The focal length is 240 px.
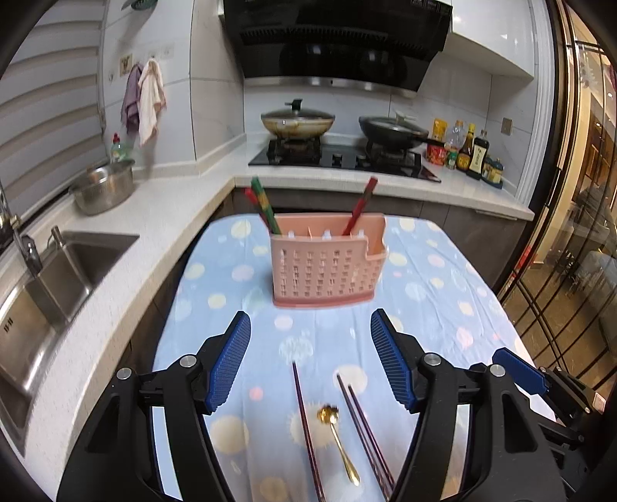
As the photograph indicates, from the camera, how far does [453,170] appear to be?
1.054 metres

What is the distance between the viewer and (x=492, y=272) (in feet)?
3.194

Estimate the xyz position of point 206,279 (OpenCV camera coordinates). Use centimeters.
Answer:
(-20.2, 5.7, 43.6)

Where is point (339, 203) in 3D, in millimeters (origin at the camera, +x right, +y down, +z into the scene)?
(103, -162, 805)

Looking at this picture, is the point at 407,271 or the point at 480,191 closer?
the point at 407,271

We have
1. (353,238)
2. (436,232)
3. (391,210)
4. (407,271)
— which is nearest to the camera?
(353,238)

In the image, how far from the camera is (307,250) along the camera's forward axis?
1.075ft

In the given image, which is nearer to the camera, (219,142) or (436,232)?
(436,232)

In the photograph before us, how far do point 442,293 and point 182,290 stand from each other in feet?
1.724

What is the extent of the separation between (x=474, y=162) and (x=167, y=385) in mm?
1341

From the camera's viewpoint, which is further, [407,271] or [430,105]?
[430,105]

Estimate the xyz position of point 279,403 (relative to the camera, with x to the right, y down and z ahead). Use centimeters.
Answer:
(-4.0, 20.2, 26.5)

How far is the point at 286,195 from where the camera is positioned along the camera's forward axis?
2.611 feet

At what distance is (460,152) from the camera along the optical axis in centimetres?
100.5

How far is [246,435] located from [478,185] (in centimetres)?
123.8

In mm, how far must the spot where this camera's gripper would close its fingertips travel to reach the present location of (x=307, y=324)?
259

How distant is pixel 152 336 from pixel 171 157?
64.6 centimetres

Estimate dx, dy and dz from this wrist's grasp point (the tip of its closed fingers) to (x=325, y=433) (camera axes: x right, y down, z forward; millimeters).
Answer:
(21, 195, 103)

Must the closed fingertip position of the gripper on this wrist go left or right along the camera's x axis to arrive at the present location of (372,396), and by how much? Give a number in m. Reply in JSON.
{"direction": "right", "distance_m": 0.088}

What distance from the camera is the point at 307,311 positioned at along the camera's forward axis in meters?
0.397

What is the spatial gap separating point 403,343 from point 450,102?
1481 mm

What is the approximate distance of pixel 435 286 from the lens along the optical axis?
1.494 ft

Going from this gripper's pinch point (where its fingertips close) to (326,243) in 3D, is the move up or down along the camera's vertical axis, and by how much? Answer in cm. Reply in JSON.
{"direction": "up", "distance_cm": 4.4}

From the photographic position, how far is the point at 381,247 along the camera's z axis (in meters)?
0.385

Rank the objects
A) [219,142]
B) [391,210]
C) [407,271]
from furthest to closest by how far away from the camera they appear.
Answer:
[219,142] → [391,210] → [407,271]

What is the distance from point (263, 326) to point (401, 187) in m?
0.638

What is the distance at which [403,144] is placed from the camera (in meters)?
0.868
